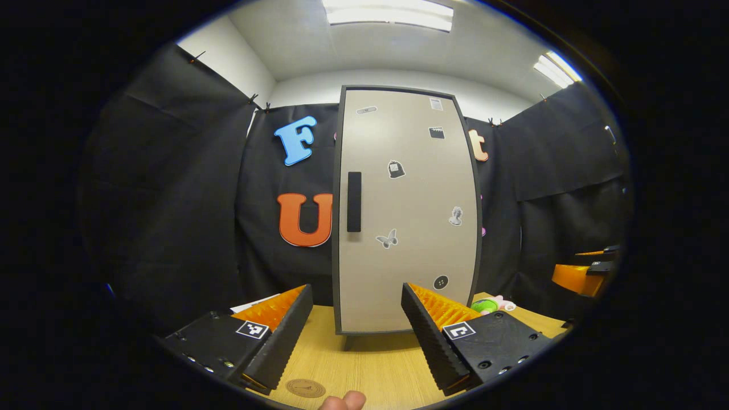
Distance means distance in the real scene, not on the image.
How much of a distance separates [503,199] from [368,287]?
3.573 feet

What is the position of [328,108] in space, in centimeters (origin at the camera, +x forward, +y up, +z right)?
(99.0, 71.0, -21.7)

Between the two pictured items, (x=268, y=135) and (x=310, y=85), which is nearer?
(x=268, y=135)

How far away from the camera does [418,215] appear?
0.404 meters

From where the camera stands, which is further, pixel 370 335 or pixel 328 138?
pixel 328 138

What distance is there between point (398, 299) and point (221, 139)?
3.557ft

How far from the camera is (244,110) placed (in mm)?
767

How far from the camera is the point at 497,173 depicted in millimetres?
966

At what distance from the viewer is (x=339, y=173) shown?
0.410m

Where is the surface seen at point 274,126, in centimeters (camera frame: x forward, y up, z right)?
(92.9, 56.0, -54.0)

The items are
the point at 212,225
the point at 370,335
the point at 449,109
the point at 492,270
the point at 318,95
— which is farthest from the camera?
the point at 318,95

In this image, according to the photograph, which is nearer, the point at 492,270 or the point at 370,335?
the point at 370,335

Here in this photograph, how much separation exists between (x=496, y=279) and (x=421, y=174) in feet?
3.465

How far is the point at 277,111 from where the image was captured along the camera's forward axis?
93.9cm

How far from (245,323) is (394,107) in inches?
22.19

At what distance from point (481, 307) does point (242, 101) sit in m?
1.632

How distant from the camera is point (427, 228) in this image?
401 mm

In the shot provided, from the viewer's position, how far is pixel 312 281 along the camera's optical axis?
0.772 meters

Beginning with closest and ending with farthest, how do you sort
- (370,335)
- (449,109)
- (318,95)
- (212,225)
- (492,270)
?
(370,335), (449,109), (212,225), (492,270), (318,95)

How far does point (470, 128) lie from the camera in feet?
3.254

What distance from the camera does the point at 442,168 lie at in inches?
16.50

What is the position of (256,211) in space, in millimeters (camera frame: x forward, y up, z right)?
(815, -28, -538)

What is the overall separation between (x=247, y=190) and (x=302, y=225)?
14.69 inches
